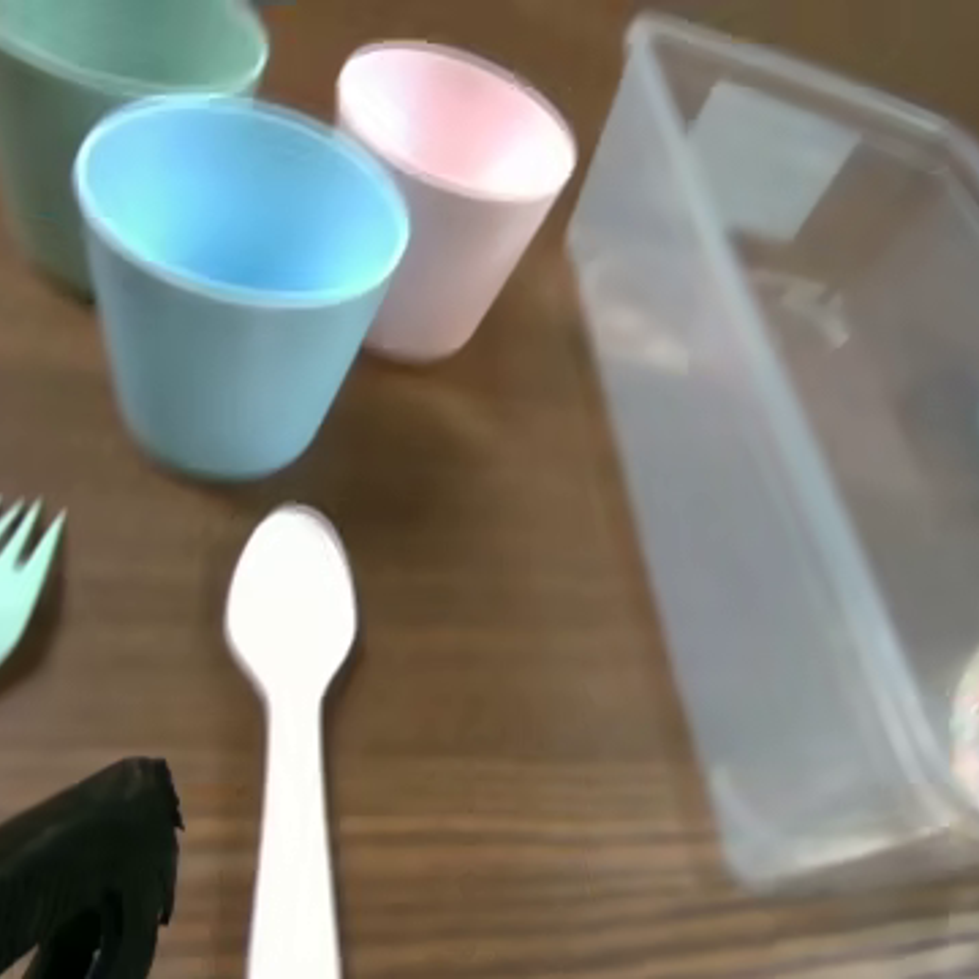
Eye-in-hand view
Q: Width across the blue cup at (240, 205), please. Measure in cm. A rough figure will do. Digits only.
A: 7
Q: Which has the larger depth value, the pink cup at (466, 131) or the green cup at (53, 85)?
A: pink cup
Q: Compute the depth of the blue cup at (240, 205) in camera coordinates. Measure in cm. A rough figure will do. Digits only.
A: 25
